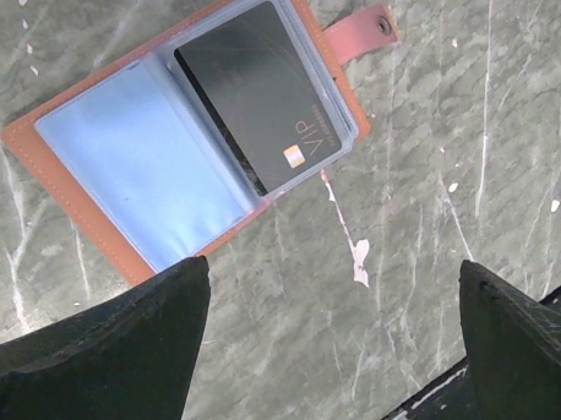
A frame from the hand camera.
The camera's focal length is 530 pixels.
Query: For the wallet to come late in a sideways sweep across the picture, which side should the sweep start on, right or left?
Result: right
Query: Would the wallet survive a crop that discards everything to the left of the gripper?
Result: no
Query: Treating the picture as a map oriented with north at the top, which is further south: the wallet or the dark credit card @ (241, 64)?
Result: the wallet
